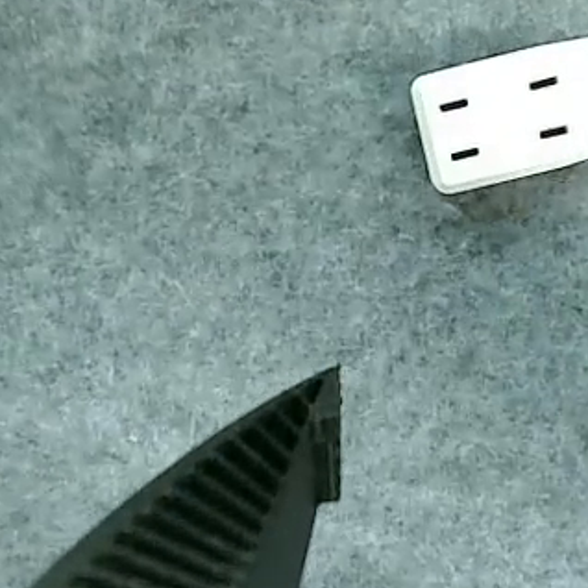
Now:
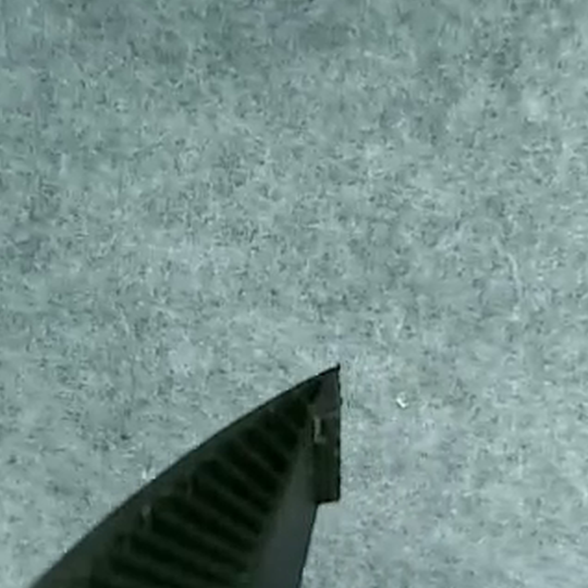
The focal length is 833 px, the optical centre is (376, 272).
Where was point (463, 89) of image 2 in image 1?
[90, 156]
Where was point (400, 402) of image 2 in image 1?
[134, 438]
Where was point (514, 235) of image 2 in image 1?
[175, 264]
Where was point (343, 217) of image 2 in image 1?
[34, 295]
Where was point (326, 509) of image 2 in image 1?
hidden
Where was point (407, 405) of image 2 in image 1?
[142, 439]
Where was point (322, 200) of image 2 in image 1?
[13, 287]
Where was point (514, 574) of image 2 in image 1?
hidden
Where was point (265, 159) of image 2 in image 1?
out of view
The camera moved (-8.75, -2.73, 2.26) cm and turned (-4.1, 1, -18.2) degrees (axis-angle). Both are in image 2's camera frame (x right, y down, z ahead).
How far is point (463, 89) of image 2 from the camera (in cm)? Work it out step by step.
Match in image 1: (90, 156)
Lens distortion: small
Without the rotation = (90, 156) rotated by (4.1, -1, 18.2) degrees = (130, 6)
Disparity in x = 130 - 463 = -333 px
Pixels from centre = 130 - 376 = -246 px
Depth = (focal length * move right - pixels from centre * move ahead) / disparity = (833 * (-8.75) - (-246) * 2.26) / (-333) = (-7288.75 - (-555.96)) / (-333) = -6732.79 / (-333) = 20.2 cm
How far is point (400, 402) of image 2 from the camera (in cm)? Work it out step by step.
Match in image 1: (134, 438)
Lens distortion: small
Without the rotation = (134, 438) rotated by (4.1, -1, 18.2) degrees = (90, 293)
Disparity in x = 90 - 400 = -310 px
Pixels from centre = 90 - 376 = -286 px
Depth = (focal length * move right - pixels from centre * move ahead) / disparity = (833 * (-8.75) - (-286) * 2.26) / (-310) = (-7288.75 - (-646.36)) / (-310) = -6642.39 / (-310) = 21.4 cm
